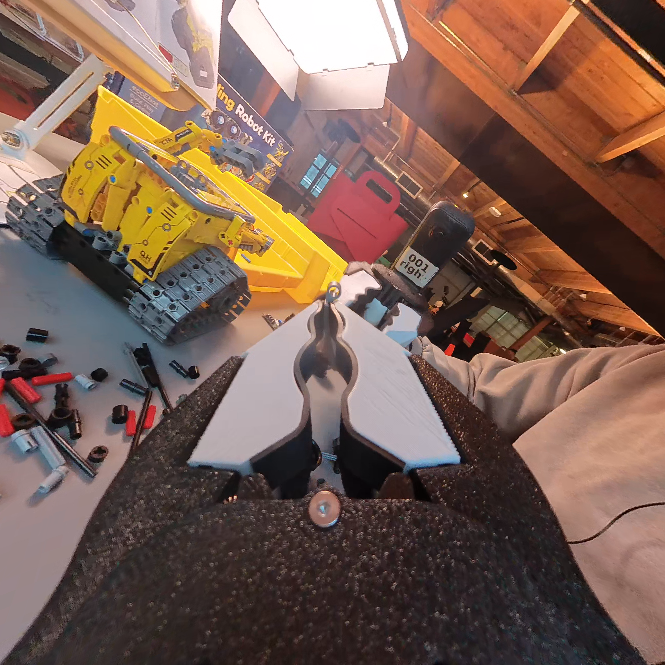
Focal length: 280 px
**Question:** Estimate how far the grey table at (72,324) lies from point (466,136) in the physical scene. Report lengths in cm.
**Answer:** Approx. 468.5 cm.

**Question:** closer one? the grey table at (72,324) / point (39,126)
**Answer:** The grey table at (72,324).

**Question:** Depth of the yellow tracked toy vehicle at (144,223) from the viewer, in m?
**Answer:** Approx. 0.205 m.

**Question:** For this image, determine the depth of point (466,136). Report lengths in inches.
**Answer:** Approx. 142.9 in.

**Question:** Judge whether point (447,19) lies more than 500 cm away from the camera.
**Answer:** No.

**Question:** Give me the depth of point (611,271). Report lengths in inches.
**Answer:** Approx. 140.4 in.

